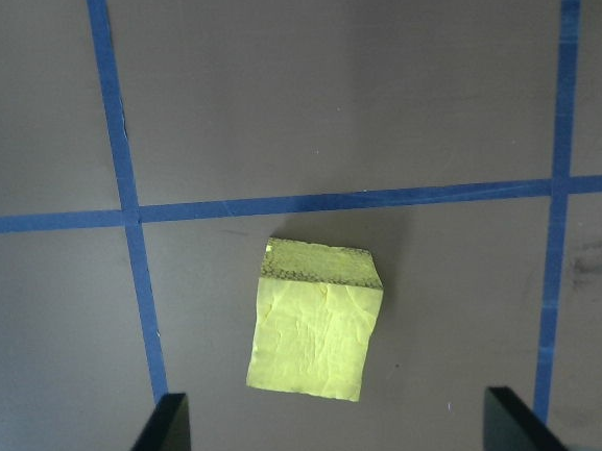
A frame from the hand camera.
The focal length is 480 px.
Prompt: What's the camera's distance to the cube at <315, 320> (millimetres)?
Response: Close to 231 millimetres.

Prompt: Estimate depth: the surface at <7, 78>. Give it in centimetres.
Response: About 25.5 centimetres from the camera.

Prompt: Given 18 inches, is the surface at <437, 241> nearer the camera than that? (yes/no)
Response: Yes

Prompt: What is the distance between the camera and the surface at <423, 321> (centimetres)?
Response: Roughly 29.6 centimetres.

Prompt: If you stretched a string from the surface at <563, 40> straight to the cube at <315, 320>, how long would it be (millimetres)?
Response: Best guess: 192 millimetres.

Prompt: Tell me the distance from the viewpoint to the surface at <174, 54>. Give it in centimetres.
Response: 25.2 centimetres from the camera.

